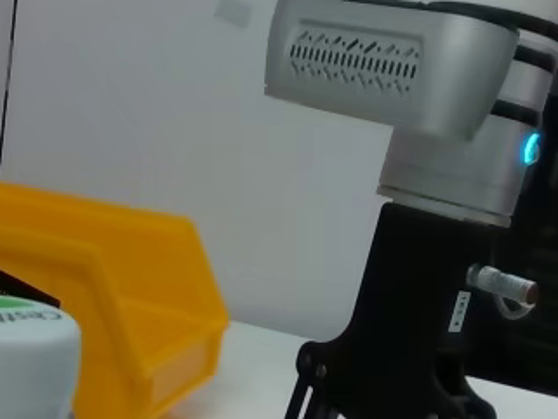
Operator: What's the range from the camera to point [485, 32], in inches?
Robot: 14.1in
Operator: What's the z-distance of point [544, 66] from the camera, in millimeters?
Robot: 396mm
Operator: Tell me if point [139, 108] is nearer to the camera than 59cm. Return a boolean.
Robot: false
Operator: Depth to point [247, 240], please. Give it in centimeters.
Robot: 92.0cm
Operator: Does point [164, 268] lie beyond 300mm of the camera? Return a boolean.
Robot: true
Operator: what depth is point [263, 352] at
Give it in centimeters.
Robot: 82.5cm
